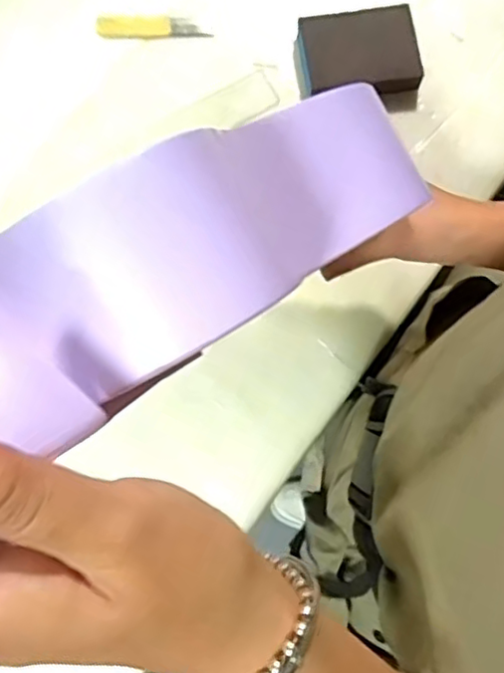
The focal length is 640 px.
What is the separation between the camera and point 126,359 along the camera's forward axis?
193 mm

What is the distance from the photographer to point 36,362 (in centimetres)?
19.8

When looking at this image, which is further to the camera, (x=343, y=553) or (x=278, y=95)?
(x=278, y=95)

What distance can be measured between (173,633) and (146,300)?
9.2 cm

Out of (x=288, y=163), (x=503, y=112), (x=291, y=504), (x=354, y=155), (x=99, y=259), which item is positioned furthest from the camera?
(x=291, y=504)

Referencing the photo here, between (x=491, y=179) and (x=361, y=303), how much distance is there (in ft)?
0.52

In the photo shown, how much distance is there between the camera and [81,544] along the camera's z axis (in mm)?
157

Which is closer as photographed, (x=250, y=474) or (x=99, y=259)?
(x=99, y=259)

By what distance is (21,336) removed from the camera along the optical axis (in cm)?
19.8

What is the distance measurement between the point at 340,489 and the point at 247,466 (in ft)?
0.23

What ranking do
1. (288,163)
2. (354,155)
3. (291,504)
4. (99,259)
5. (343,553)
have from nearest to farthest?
(99,259) < (288,163) < (354,155) < (343,553) < (291,504)

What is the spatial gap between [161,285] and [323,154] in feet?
0.42

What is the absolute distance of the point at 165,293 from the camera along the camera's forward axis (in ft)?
0.65

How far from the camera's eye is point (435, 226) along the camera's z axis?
0.39 m

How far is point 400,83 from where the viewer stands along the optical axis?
0.52m

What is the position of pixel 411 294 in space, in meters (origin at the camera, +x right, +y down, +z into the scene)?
(0.129, -0.035, 0.508)

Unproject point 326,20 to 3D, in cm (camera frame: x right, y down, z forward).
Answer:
(6.3, -27.0, 52.2)

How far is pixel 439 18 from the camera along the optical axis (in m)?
0.54

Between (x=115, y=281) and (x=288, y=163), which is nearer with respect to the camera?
(x=115, y=281)

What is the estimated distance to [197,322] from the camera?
0.658ft

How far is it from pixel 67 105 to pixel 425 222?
1.089 ft

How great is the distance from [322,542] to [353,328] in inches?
6.64

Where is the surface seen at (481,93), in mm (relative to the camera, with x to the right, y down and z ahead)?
(199, -211, 529)
